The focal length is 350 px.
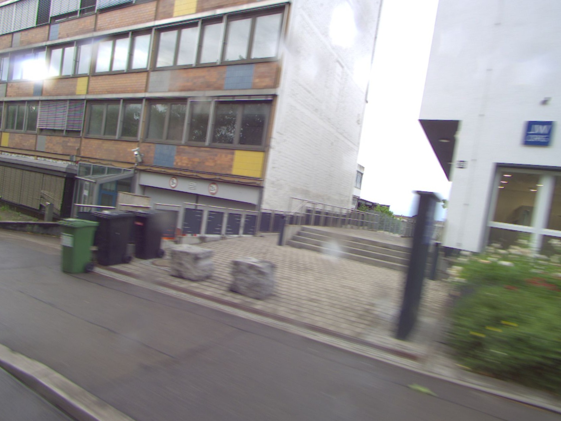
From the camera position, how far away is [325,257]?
10204mm

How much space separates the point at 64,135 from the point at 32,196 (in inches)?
163

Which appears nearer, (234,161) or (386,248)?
(386,248)

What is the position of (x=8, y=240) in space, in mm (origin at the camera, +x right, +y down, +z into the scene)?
(-7225, 762, 9004)

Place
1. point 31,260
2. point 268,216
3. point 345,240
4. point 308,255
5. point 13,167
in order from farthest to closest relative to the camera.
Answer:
point 13,167, point 268,216, point 345,240, point 308,255, point 31,260

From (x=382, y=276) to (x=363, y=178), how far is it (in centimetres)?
5639

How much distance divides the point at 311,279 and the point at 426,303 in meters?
2.30

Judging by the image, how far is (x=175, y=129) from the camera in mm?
18575

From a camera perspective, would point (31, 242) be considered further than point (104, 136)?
No

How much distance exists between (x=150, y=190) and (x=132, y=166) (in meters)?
1.48

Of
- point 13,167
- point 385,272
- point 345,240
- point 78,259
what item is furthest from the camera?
point 13,167

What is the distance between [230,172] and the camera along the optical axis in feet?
45.6

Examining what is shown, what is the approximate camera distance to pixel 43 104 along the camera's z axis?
21360 millimetres

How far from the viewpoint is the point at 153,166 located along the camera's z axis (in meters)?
16.1

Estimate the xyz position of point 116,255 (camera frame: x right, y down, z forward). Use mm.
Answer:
(-3331, 886, 6917)

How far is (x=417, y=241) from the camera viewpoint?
4399 mm

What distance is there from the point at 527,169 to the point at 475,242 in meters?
2.25

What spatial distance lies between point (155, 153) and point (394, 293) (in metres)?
12.9

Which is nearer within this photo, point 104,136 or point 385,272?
point 385,272

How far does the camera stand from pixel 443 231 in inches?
356

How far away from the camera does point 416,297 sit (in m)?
4.38

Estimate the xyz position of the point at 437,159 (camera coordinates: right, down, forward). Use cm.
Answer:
(713, -224, 1599)

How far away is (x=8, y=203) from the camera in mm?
22163
